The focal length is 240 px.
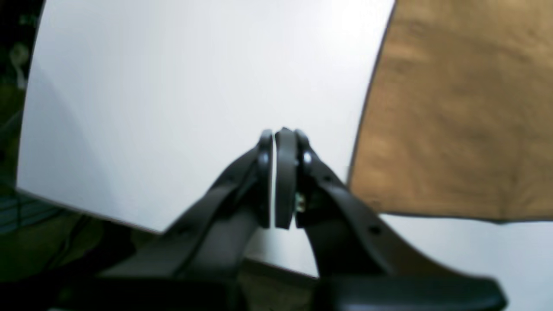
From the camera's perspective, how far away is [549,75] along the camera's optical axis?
14.7cm

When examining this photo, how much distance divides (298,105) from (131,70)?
132 millimetres

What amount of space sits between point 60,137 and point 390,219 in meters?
0.267

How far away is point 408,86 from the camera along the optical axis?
0.513 feet

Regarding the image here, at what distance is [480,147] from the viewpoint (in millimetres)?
155

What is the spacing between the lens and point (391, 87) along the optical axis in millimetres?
158

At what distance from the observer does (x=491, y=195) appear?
0.156m

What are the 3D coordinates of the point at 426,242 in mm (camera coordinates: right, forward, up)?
(103, 166, -60)

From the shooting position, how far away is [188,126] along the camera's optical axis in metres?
0.178

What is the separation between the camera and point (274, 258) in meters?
0.179

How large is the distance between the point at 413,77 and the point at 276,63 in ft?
0.307

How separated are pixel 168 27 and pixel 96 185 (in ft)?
0.455

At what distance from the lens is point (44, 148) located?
0.633 feet

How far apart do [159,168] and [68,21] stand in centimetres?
13.8

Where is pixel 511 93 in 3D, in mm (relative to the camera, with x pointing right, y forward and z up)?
(150, 150, 42)

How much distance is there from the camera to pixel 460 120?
0.155 meters

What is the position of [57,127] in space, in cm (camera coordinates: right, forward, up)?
(-18.4, 19.0, 2.5)

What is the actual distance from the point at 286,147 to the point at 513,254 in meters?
0.187
